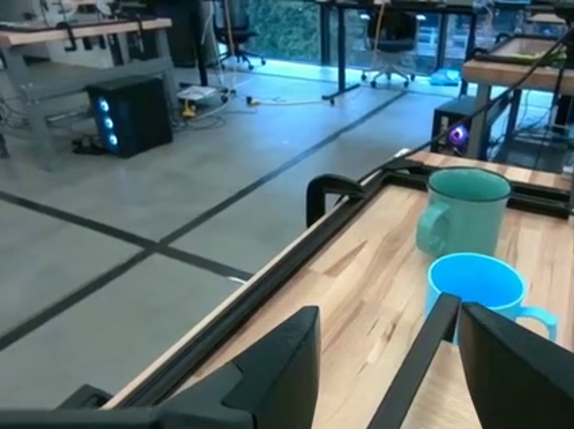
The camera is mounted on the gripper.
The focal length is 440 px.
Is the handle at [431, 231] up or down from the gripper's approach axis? It's down.
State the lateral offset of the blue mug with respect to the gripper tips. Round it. Something like 4 inches to the right.
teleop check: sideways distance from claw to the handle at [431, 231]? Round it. 4 inches to the right, approximately.
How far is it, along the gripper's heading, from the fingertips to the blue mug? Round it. About 12 inches along the axis.
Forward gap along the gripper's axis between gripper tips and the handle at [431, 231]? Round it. 17 inches ahead.
